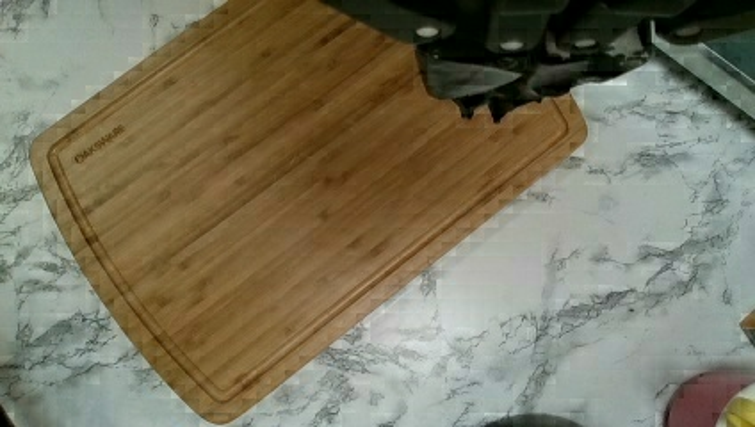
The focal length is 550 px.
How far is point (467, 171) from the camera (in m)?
0.465
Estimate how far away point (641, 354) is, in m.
0.452
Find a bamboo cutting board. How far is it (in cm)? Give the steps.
Position in the image: (267, 205)
Opposite edges: (196, 24), (403, 284)
Apparent span = sqrt((403 - 196)^2 + (284 - 24)^2) = 332 px
Real span: about 29.5 cm
Distance = focal length * real span / apparent span = 550 * 29.5 / 332 = 48.9 cm
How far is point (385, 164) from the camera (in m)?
0.466
